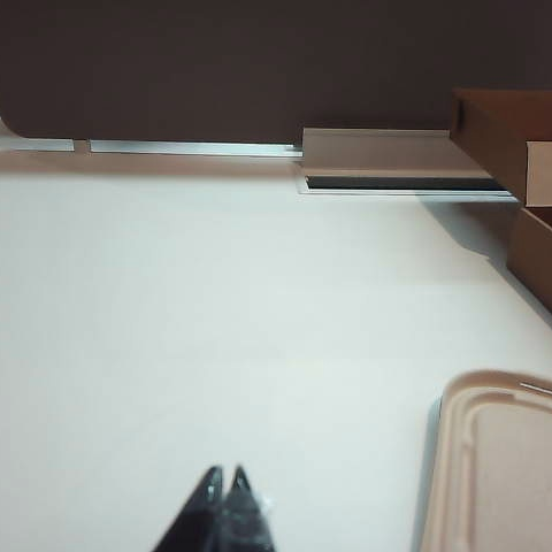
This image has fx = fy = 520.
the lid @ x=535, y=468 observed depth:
28.9 cm
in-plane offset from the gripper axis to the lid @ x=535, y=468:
Right 15.0 cm, down 15.3 cm
